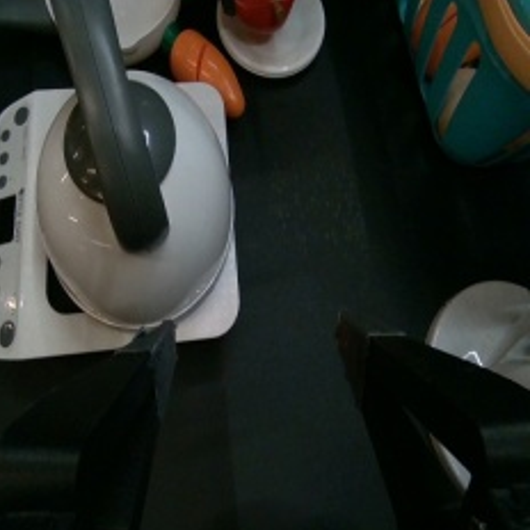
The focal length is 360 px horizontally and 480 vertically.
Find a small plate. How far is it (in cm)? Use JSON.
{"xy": [293, 46], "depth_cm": 33.1}
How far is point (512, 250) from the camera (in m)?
0.316
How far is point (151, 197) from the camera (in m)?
0.160
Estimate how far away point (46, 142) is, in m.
0.203
